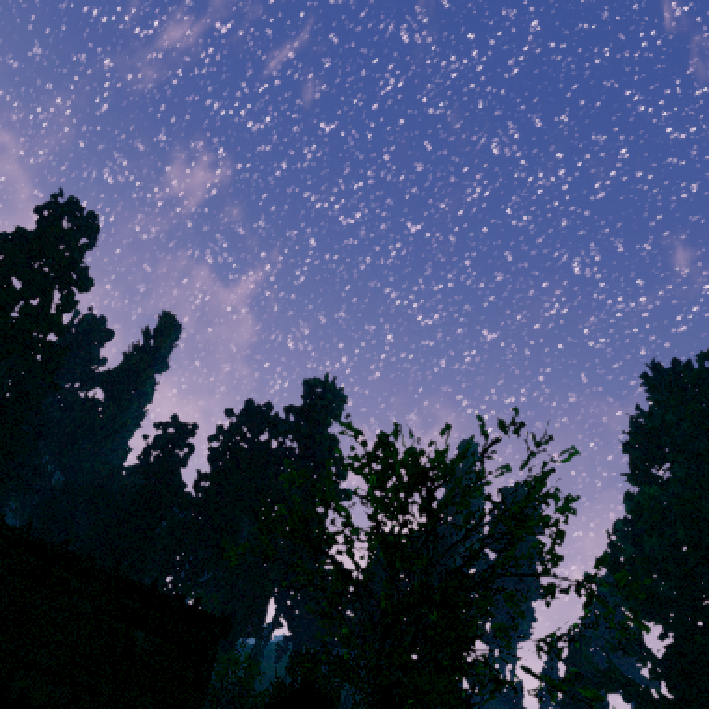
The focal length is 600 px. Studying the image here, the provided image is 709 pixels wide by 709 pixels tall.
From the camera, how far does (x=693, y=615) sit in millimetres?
71742

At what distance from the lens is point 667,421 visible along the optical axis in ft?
269

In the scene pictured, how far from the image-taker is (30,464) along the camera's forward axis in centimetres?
7763

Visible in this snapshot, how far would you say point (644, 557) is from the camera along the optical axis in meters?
78.8

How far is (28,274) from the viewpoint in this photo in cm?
6944

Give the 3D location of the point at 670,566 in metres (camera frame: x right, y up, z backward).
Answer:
(37.07, -24.83, -75.95)

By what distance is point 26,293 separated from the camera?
6927 cm

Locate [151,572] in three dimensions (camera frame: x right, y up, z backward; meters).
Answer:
(-27.25, -28.60, -78.92)

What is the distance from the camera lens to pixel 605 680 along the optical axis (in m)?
77.4

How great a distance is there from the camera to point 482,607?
2367 cm

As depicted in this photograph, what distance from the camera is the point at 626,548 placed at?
84.3 meters
